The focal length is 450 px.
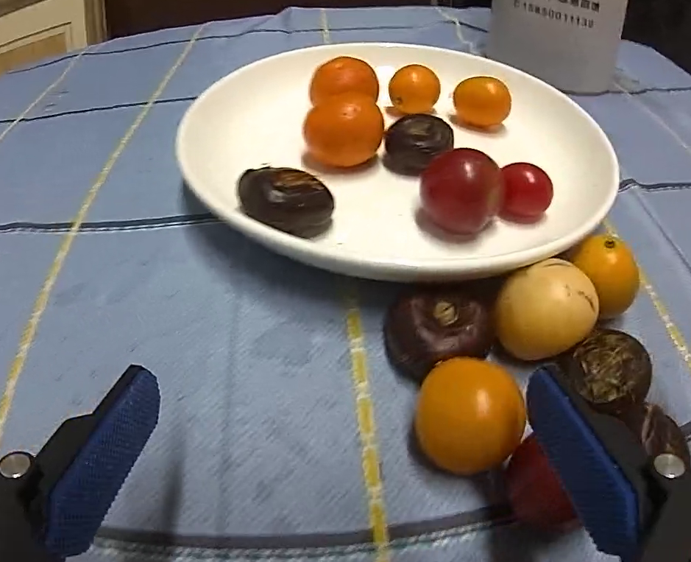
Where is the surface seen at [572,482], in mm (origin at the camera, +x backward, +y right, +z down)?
(-83, 49, 45)

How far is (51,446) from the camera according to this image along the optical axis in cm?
7.2

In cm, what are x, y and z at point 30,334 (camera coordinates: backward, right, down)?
(-18.1, -15.3, 2.9)

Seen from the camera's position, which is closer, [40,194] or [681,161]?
[40,194]

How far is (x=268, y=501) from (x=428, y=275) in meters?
0.10

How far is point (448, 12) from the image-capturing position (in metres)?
0.51

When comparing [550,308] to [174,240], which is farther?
[174,240]

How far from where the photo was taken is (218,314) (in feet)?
0.63

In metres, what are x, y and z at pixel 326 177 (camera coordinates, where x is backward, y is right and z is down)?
(-0.250, -0.011, -0.058)

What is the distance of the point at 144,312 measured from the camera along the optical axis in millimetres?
193

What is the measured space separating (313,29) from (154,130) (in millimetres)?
259

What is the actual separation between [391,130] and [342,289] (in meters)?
0.10

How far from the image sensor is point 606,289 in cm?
16.9

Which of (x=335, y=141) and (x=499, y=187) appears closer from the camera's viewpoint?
(x=499, y=187)

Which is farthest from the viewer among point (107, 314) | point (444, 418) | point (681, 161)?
point (681, 161)

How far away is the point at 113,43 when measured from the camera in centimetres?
48.3

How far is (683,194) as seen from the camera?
258mm

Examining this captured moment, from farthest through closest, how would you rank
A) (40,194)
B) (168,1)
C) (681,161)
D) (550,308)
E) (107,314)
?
(168,1) > (681,161) > (40,194) > (107,314) > (550,308)

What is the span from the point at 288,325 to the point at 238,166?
0.356 feet

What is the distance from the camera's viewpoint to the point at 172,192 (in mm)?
253

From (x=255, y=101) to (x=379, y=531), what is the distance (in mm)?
271

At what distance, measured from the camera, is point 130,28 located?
915mm

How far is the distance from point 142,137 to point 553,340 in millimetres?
302
